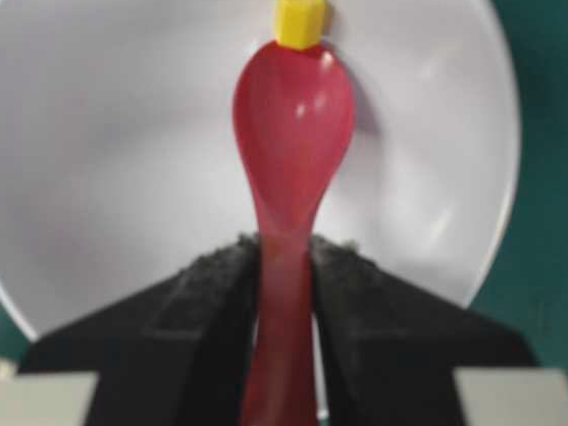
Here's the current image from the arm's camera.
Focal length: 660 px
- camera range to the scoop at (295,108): 176mm.
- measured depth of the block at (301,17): 185mm.
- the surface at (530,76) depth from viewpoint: 245mm.
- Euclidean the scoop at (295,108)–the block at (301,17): 28mm.
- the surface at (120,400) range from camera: 69mm.
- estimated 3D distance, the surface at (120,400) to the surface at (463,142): 150mm.
